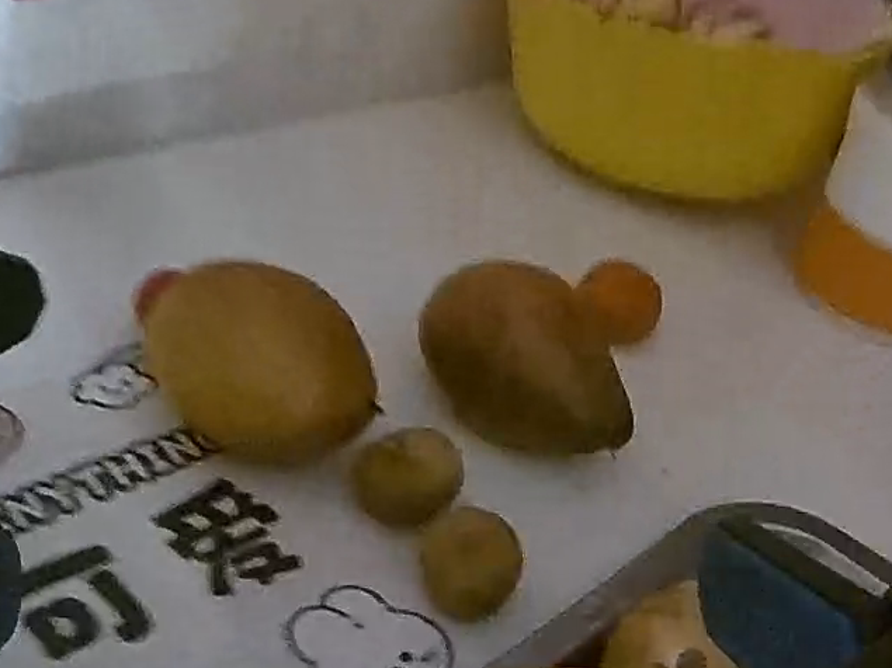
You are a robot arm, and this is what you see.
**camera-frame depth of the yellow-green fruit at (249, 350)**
around 28.1 centimetres

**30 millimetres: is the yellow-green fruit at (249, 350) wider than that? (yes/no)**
yes

